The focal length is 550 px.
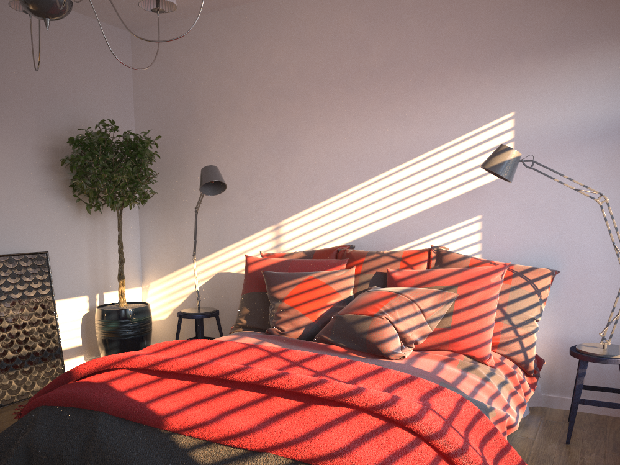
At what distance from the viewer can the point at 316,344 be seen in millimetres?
2982

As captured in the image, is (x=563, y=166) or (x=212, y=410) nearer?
(x=212, y=410)

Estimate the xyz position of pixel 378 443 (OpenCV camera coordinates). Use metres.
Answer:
(0.22, 0.68, 1.73)

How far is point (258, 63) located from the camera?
4.40m

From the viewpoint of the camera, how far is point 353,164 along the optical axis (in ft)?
13.2

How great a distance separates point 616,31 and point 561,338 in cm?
183

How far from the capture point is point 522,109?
3.47 meters

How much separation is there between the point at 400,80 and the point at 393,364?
2101mm

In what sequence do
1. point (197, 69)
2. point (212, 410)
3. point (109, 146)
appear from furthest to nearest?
point (197, 69) → point (109, 146) → point (212, 410)

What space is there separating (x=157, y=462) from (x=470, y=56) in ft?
9.95

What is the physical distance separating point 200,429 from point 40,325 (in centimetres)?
254

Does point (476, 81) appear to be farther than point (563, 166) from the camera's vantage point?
Yes

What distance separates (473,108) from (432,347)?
164 cm

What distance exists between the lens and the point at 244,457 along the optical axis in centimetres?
181

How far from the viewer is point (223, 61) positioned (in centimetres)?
457

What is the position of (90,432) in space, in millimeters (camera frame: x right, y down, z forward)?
(-856, 780, 2109)

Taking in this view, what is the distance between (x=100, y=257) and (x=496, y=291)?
10.8 feet

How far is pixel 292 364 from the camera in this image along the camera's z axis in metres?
2.35

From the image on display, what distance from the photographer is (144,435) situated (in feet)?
6.67

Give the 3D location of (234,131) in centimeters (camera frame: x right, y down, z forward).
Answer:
(-62, -82, 454)

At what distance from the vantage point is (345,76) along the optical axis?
13.3 feet

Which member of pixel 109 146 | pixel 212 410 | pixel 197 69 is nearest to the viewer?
pixel 212 410

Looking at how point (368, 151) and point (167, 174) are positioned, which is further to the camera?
point (167, 174)
